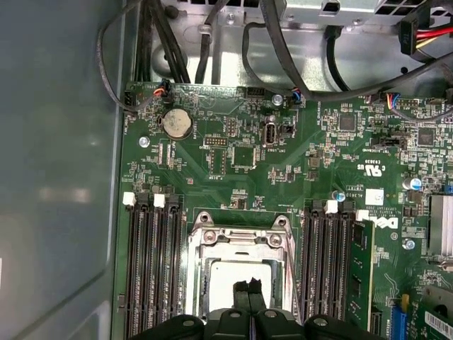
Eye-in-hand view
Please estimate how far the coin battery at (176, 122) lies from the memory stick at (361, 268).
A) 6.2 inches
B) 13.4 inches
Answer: A
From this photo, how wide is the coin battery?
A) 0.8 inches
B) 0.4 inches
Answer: A
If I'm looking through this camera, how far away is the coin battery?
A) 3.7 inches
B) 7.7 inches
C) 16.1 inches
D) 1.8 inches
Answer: B
